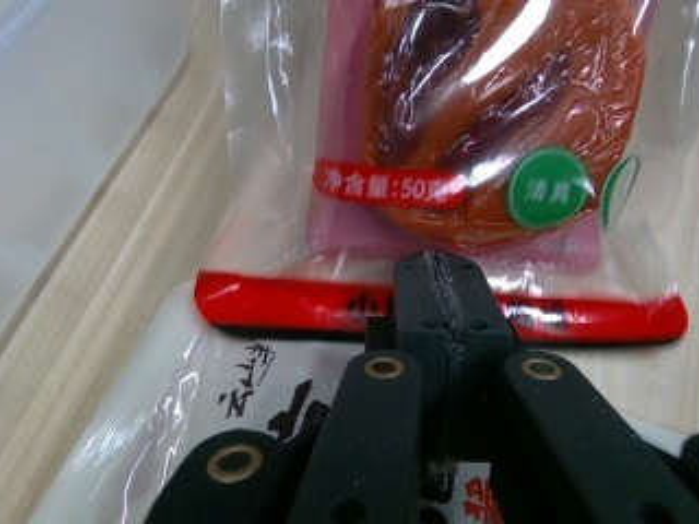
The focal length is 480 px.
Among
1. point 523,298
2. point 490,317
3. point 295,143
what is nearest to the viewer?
point 490,317

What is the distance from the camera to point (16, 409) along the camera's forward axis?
0.336 ft

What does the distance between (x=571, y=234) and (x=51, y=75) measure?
0.103m

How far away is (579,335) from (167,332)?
0.092m

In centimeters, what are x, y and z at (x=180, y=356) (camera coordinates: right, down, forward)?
(-3.6, 2.0, 10.5)

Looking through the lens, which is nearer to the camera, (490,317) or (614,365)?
(490,317)

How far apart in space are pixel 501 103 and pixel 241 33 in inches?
3.36

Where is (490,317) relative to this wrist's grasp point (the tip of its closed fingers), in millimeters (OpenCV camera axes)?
(3, 2, -36)

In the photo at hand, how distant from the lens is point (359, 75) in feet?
0.318

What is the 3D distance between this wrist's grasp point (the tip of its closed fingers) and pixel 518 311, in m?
0.023

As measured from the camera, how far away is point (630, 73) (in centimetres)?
9.2

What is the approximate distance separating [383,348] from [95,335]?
0.222 feet

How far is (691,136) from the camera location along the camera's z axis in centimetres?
13.9

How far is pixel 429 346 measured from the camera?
74 millimetres

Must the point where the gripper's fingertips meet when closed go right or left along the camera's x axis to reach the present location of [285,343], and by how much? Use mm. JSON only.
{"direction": "left", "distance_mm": 32}

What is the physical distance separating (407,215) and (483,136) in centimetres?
2.3

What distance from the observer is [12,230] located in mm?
94

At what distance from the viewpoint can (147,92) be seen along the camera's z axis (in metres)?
0.123

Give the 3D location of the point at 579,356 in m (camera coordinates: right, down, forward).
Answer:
(0.056, 0.023, 0.110)

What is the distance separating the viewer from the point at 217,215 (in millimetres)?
122

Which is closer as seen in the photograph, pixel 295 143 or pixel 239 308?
pixel 239 308

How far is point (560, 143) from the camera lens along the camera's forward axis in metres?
0.095

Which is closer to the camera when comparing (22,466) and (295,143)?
(22,466)

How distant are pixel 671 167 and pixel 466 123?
3.28 inches

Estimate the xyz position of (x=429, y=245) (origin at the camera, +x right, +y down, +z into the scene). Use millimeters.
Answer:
(17, -3, 97)

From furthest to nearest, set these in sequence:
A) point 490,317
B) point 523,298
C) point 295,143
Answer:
1. point 295,143
2. point 523,298
3. point 490,317

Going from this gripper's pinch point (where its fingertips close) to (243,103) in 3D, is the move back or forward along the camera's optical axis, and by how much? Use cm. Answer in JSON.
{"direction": "forward", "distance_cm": 2.3}
